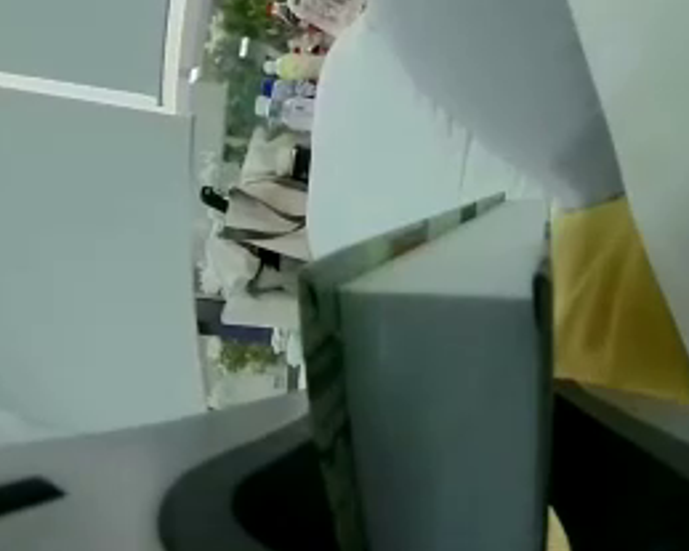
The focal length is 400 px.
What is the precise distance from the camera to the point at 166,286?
53.99 inches

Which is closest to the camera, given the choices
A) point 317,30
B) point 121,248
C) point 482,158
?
point 482,158

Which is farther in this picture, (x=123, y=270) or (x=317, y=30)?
(x=123, y=270)

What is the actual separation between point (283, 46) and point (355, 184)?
2.544 ft

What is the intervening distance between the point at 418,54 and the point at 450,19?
0.225 ft

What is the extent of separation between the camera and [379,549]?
0.270 feet

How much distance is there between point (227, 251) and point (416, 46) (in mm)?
843

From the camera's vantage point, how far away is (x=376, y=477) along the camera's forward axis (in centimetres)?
7.6

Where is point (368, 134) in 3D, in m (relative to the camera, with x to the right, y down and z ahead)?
(0.024, -0.170, 0.473)

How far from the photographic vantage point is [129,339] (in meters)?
1.532

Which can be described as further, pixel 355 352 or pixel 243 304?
pixel 243 304

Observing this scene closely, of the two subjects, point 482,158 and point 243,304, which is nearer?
point 482,158

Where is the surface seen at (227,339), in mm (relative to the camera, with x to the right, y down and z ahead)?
(-433, 237, 1558)

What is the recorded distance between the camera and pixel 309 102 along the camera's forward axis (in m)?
0.870

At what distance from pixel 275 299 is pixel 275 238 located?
204 mm

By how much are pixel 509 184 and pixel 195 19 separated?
1.086m

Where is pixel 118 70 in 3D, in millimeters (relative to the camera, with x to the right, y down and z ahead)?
(-614, -486, 950)

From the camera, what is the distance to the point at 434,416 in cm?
6.8

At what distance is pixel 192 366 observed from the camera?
162.0 centimetres

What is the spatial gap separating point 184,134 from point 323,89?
67.8 cm

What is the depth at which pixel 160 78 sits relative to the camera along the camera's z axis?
3.159 feet

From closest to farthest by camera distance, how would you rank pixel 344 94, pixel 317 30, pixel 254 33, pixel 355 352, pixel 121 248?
pixel 355 352 → pixel 344 94 → pixel 317 30 → pixel 254 33 → pixel 121 248

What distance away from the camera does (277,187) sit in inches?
40.12
